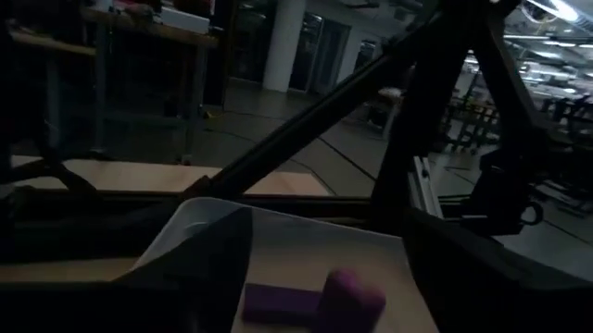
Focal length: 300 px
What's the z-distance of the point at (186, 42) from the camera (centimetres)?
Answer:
185 centimetres
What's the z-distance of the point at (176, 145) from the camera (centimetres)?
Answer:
253 centimetres
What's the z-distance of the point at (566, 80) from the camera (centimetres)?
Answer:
399 centimetres
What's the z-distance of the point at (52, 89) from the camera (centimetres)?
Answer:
202 centimetres
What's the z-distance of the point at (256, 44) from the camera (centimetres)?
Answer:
491 centimetres
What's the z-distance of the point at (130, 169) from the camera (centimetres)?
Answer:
36 centimetres
